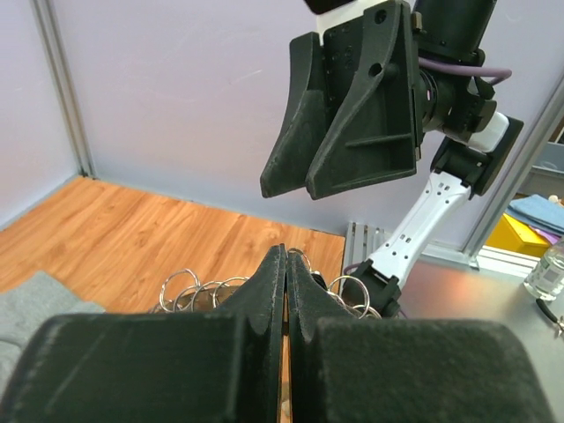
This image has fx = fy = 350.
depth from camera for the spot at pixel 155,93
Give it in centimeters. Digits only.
78.2

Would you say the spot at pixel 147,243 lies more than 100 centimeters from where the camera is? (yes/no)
no

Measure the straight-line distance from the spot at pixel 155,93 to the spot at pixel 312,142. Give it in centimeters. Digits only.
68.5

